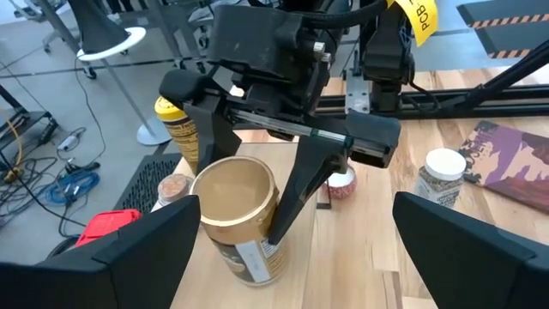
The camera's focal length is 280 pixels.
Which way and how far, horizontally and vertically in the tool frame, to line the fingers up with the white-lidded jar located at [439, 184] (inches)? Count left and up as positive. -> -7.8, -3.9
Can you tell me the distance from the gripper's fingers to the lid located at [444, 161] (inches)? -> 12.5
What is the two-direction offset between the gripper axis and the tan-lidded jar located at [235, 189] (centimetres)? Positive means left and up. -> +3.9, -3.2
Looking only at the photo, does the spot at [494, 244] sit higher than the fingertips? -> no
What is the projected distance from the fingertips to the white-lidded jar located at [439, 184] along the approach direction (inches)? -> 8.9
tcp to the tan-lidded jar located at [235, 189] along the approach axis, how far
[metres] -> 0.079
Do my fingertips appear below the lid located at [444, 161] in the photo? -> yes
